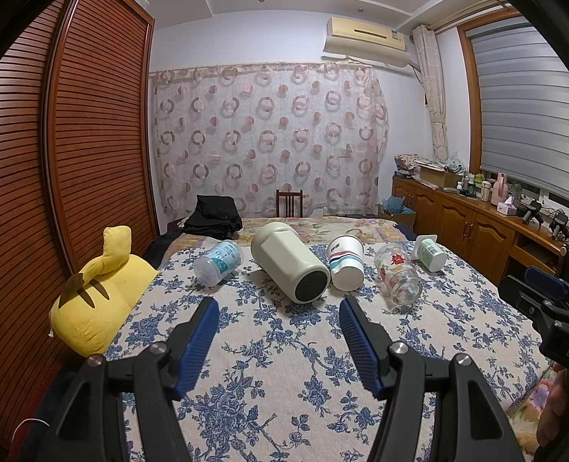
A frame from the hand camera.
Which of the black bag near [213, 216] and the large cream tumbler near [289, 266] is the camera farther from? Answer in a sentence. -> Ranking the black bag near [213, 216] and the large cream tumbler near [289, 266] by depth, the farther comes out as the black bag.
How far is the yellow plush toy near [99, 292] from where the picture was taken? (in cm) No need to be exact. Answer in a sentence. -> The estimated depth of the yellow plush toy near [99, 292] from the camera is 46 cm.
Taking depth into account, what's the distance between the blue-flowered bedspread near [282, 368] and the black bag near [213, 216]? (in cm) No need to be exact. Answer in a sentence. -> As the crow flies, the blue-flowered bedspread near [282, 368] to the black bag near [213, 216] is 114 cm.
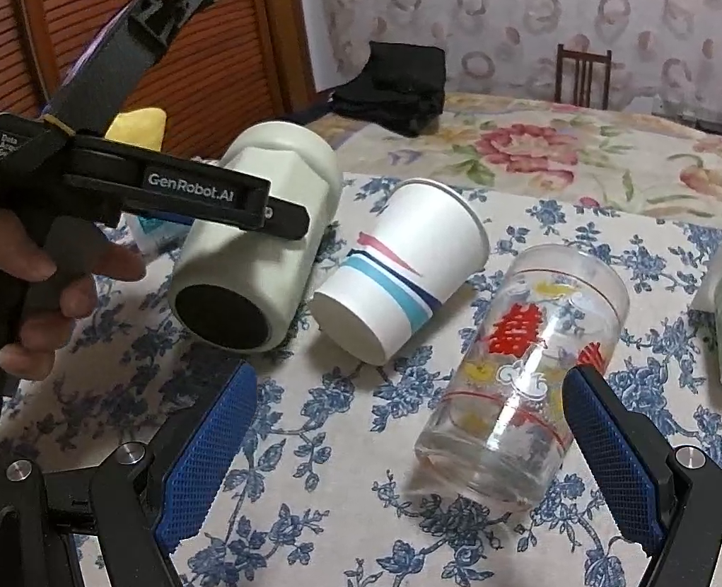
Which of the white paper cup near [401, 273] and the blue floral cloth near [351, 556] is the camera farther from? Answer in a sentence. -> Ranking the white paper cup near [401, 273] and the blue floral cloth near [351, 556] by depth, the farther comes out as the white paper cup.
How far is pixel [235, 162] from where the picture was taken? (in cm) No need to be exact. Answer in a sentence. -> The estimated depth of pixel [235, 162] from the camera is 25 cm.
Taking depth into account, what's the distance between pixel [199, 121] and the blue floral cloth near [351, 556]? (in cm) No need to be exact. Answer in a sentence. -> As the crow flies, pixel [199, 121] to the blue floral cloth near [351, 556] is 109 cm.
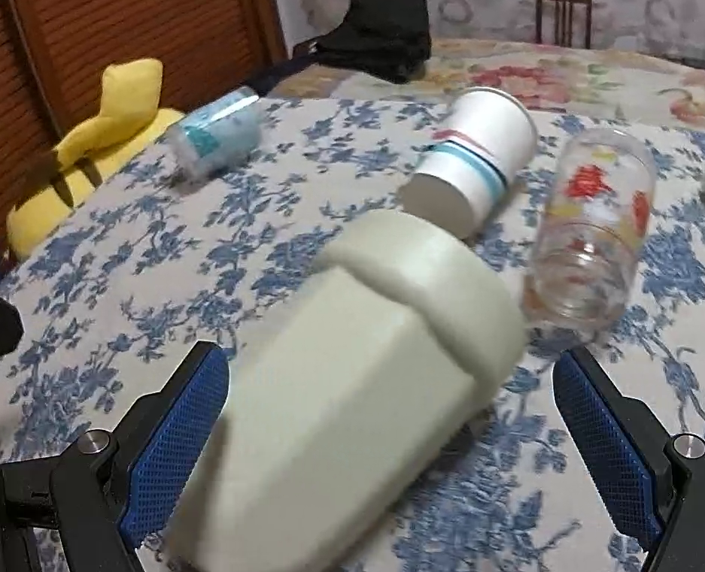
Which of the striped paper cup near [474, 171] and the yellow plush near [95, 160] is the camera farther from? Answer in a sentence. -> Ranking the striped paper cup near [474, 171] and the yellow plush near [95, 160] by depth, the farther comes out as the yellow plush.
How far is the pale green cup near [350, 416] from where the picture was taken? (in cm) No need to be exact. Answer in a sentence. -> The estimated depth of the pale green cup near [350, 416] from the camera is 13 cm.
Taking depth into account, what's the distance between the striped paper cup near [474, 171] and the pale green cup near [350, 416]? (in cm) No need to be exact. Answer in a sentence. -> As the crow flies, the striped paper cup near [474, 171] to the pale green cup near [350, 416] is 16 cm.
